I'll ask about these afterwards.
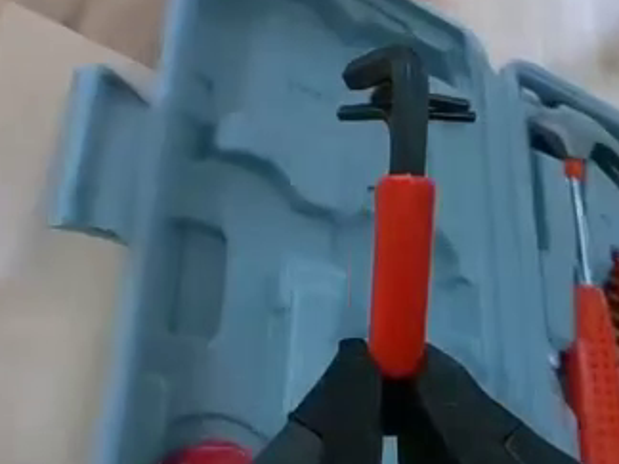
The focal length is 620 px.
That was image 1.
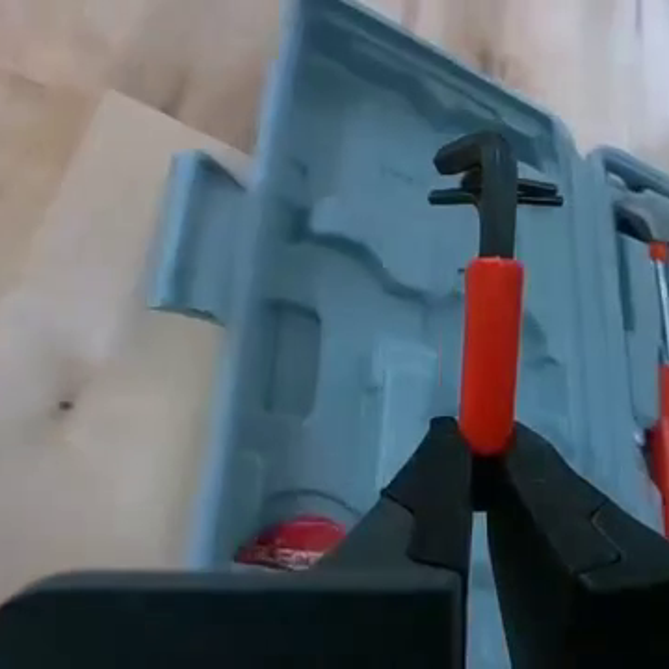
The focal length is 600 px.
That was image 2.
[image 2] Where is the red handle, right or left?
Right

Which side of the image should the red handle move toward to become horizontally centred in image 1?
Left

